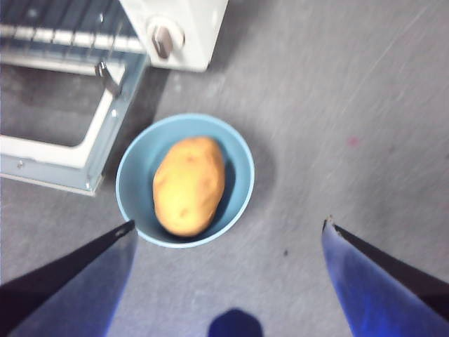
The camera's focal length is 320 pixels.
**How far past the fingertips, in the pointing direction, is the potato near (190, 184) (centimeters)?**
12.9

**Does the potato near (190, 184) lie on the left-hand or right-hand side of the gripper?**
left

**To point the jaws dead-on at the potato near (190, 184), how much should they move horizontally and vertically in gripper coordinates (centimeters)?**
left by 3.3, down by 3.7

